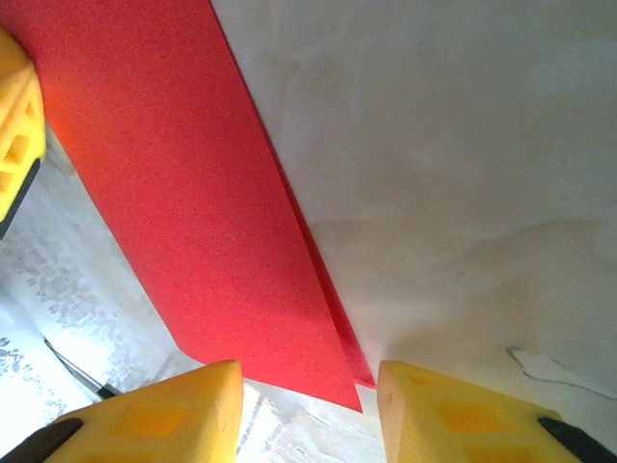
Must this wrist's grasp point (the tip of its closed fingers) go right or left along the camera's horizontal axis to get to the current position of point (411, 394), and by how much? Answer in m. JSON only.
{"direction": "right", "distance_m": 0.019}

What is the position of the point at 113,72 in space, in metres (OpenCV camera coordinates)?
(-0.049, -0.040, 0.093)

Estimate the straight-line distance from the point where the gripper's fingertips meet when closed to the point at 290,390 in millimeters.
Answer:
49

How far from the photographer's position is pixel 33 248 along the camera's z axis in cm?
27.4

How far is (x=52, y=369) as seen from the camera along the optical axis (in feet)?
2.076

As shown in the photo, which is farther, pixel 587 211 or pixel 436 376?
pixel 436 376

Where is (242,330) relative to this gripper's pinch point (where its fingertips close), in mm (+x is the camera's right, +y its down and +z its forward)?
(-24, -2, 39)

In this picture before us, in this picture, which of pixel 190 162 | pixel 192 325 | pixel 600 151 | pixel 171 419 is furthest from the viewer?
pixel 192 325

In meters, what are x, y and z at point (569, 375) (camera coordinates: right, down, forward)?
(0.045, 0.024, 0.064)

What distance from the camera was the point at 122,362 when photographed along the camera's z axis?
313 millimetres

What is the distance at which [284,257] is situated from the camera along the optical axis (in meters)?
0.093

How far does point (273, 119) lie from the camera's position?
0.071 meters

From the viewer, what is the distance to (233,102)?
0.245 ft

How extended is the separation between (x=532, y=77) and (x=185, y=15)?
60 millimetres

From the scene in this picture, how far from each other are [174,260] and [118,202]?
30 millimetres

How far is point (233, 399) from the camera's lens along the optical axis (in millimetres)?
85

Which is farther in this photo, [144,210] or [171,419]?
[144,210]

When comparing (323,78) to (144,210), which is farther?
(144,210)

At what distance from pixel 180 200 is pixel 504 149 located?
0.280ft

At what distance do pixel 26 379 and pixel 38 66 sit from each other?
68.0 centimetres

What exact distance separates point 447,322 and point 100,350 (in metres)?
0.366

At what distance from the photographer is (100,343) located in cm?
33.0

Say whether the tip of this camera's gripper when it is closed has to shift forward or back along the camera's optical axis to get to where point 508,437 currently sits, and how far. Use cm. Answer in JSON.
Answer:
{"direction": "back", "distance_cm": 3.5}

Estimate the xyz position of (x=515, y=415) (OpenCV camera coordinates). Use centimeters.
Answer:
(3.5, 3.0, 6.4)

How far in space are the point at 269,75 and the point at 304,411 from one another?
120 millimetres

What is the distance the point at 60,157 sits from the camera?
0.145 m

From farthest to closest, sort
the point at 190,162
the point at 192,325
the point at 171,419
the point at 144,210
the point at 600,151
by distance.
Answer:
the point at 192,325
the point at 144,210
the point at 190,162
the point at 171,419
the point at 600,151
